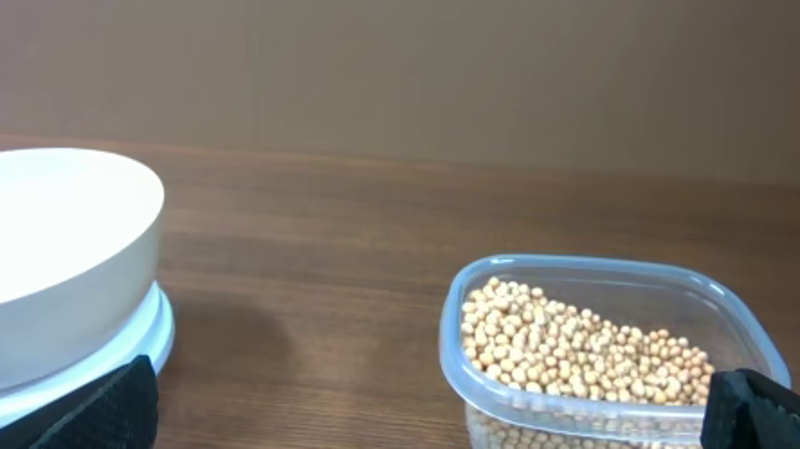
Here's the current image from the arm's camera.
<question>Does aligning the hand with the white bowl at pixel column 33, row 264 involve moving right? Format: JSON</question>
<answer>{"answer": false}</answer>
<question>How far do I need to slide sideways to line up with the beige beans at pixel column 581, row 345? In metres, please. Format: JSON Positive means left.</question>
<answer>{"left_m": -0.073}</answer>
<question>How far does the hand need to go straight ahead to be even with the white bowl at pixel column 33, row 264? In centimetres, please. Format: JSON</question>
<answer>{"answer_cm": 23.5}</answer>
